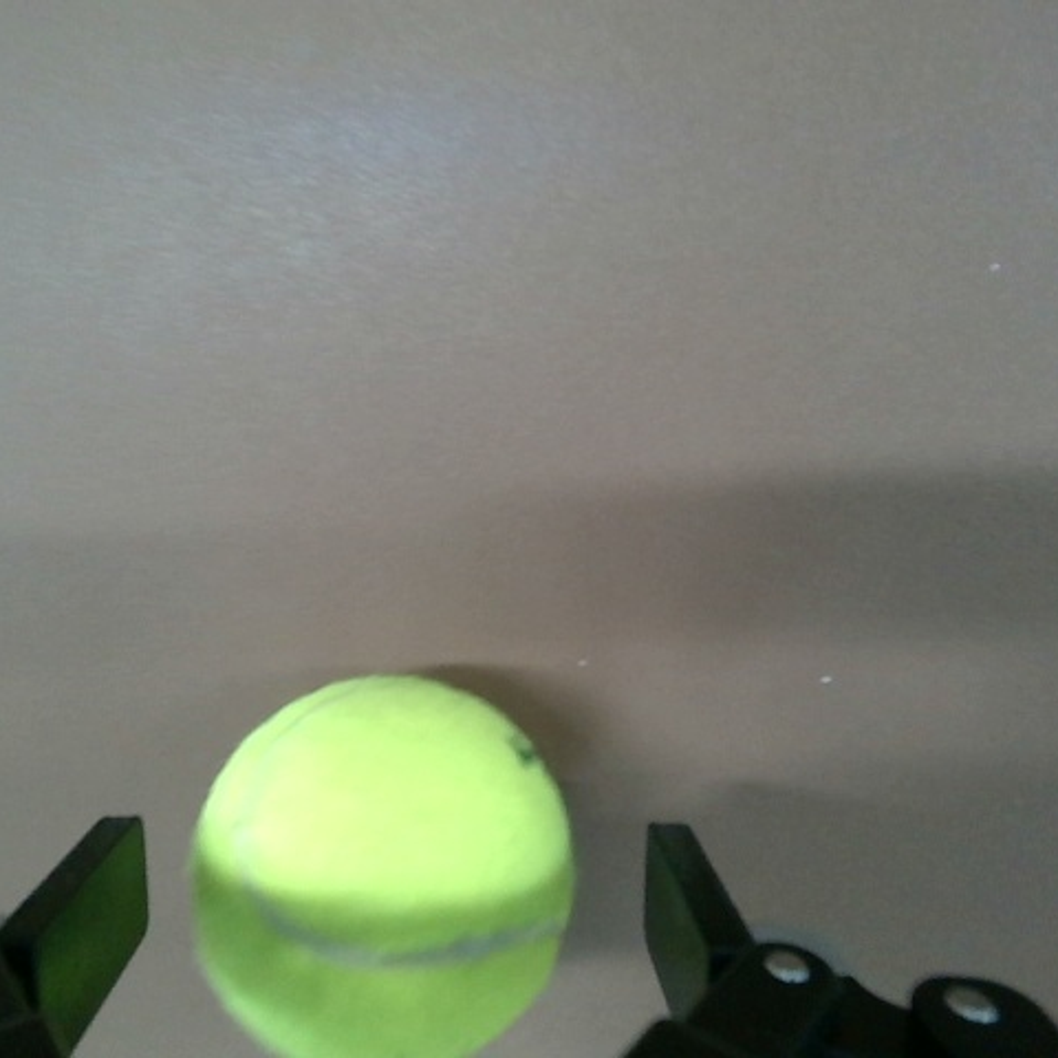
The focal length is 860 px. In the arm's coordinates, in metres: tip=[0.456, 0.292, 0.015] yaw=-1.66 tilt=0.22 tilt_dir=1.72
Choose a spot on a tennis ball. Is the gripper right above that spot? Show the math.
Tennis ball: at (384, 867)
Where the gripper would land: (403, 843)
Error right in the image ≈ 0.005 m, after correcting for the viewing angle (in raw pixels, the point is left of the landing spot)
Error up in the image ≈ 0.012 m, after correcting for the viewing angle (in raw pixels, the point is below the landing spot)
Image right, in the arm's axes = (cos(yaw), sin(yaw)) = (cos(-1.66), sin(-1.66)) = (-0.089, -0.996)
Image up, in the arm's axes = (-sin(yaw), cos(yaw)) = (0.996, -0.089)
Move = error right × image right + error up × image up = 0.005 × (-0.089, -0.996) + 0.012 × (0.996, -0.089) = (0.012, -0.006) m
Target = tip + move = (0.456, 0.292) + (0.012, -0.006) = (0.468, 0.286) m
Distance to move = √(0.012² + (-0.006)²) = 0.013 m
Lined up (within 0.02 m)? 0.013 < 0.02, so yes
